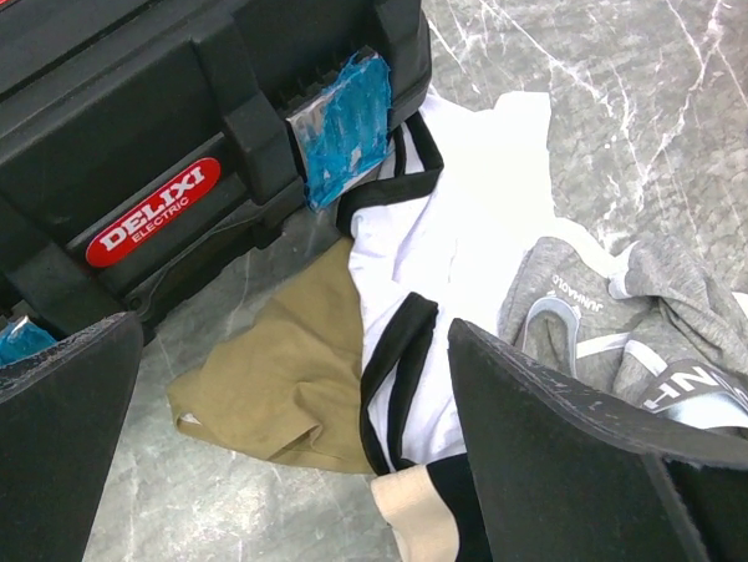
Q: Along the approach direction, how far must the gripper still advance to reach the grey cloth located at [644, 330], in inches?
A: Estimated 4.4 inches.
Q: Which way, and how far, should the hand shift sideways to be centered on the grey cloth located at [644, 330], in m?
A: Something like 0.225 meters right.
